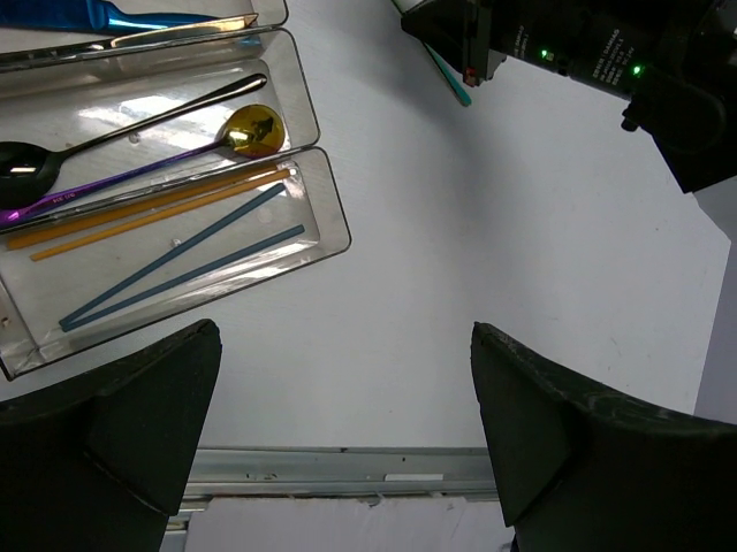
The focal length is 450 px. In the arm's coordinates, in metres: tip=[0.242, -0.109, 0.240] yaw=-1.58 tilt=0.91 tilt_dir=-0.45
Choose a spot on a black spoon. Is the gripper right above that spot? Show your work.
Black spoon: pixel (24, 166)
Going straight down, the gripper lands at: (213, 278)
Offset right in the picture ≈ -0.115 m
Offset up in the picture ≈ 0.075 m
Picture right, in the arm's axes = (cos(yaw), sin(yaw)) = (cos(-1.58), sin(-1.58)) = (-0.009, -1.000)
Picture up, in the arm's axes = (-sin(yaw), cos(yaw)) = (1.000, -0.009)
Move = offset right × picture right + offset up × picture up = -0.115 × (-0.009, -1.000) + 0.075 × (1.000, -0.009) = (0.076, 0.114) m
Target = tip + move = (0.242, -0.109) + (0.076, 0.114) = (0.318, 0.005) m
Length of the move = √(0.076² + 0.114²) = 0.137 m
Lined up (within 0.02 m)? 0.137 ≥ 0.02, so no
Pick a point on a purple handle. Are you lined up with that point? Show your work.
Purple handle: pixel (138, 174)
Going straight down, the gripper lands at: (213, 278)
Offset right in the picture ≈ -0.050 m
Offset up in the picture ≈ 0.077 m
Picture right, in the arm's axes = (cos(yaw), sin(yaw)) = (cos(-1.58), sin(-1.58)) = (-0.009, -1.000)
Picture up, in the arm's axes = (-sin(yaw), cos(yaw)) = (1.000, -0.009)
Move = offset right × picture right + offset up × picture up = -0.050 × (-0.009, -1.000) + 0.077 × (1.000, -0.009) = (0.077, 0.049) m
Target = tip + move = (0.242, -0.109) + (0.077, 0.049) = (0.319, -0.060) m
Length of the move = √(0.077² + 0.049²) = 0.091 m
Lined up (within 0.02 m)? 0.091 ≥ 0.02, so no
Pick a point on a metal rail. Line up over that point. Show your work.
Metal rail: pixel (344, 469)
Going straight down, the gripper lands at: (213, 278)
Offset right in the picture ≈ 0.119 m
Offset up in the picture ≈ -0.190 m
Picture right, in the arm's axes = (cos(yaw), sin(yaw)) = (cos(-1.58), sin(-1.58)) = (-0.009, -1.000)
Picture up, in the arm's axes = (-sin(yaw), cos(yaw)) = (1.000, -0.009)
Move = offset right × picture right + offset up × picture up = 0.119 × (-0.009, -1.000) + (-0.190) × (1.000, -0.009) = (-0.191, -0.117) m
Target = tip + move = (0.242, -0.109) + (-0.191, -0.117) = (0.051, -0.226) m
Length of the move = √((-0.191)² + (-0.117)²) = 0.224 m
Lined up to begin with (within 0.02 m)? 0.224 ≥ 0.02, so no
